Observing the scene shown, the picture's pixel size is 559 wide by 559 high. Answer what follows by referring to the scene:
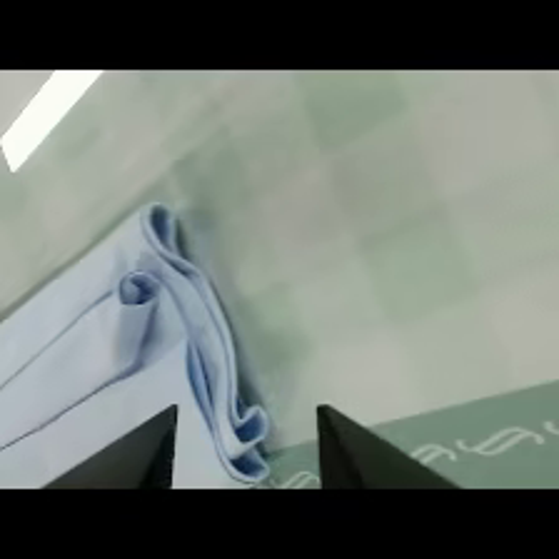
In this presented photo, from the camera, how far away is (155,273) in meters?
0.319

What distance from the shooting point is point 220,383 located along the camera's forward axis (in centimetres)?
31.3

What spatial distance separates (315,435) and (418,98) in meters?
0.164

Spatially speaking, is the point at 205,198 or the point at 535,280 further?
the point at 205,198

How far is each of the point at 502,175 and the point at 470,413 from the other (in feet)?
0.319

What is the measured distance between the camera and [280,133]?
257 millimetres

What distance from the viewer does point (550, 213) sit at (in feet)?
0.668

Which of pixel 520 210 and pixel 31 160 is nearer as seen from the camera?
pixel 520 210

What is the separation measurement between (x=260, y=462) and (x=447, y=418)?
109 millimetres

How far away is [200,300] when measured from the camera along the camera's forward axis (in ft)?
1.012

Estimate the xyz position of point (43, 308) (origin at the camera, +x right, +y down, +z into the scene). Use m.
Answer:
(-0.136, -0.002, 0.392)

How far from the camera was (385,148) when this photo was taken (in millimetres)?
231

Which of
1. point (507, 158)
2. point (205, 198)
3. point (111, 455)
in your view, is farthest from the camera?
point (205, 198)

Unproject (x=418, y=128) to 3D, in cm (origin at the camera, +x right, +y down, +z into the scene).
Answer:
(6.8, -7.1, 22.2)

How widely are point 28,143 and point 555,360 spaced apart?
0.316 meters

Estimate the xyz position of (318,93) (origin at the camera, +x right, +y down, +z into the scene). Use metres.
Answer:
(0.032, -0.092, 0.242)

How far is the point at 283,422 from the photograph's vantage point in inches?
11.85

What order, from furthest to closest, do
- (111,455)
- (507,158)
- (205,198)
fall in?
(205,198), (507,158), (111,455)

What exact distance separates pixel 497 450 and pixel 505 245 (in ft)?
0.276

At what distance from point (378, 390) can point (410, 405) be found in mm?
16

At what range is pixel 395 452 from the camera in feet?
0.501

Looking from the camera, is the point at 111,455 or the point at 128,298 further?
the point at 128,298

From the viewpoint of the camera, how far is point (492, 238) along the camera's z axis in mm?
217
